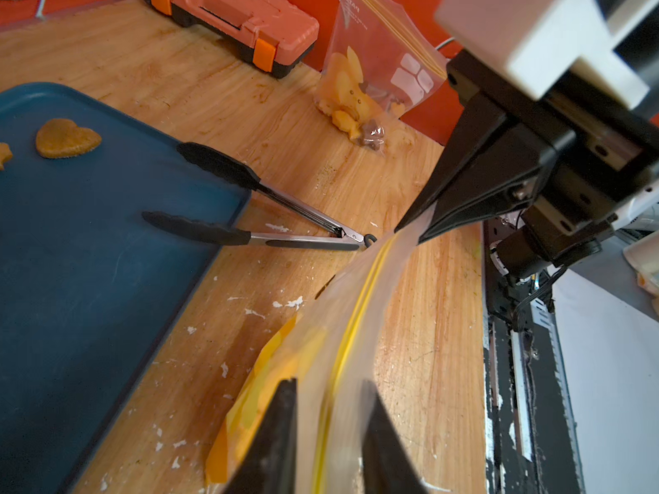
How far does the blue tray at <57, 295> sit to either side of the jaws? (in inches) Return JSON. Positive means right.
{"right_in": -8.6}
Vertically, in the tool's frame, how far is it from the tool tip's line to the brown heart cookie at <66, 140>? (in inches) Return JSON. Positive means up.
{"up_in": 1.5}
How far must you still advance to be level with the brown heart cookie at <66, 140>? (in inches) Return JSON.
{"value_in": 9.3}
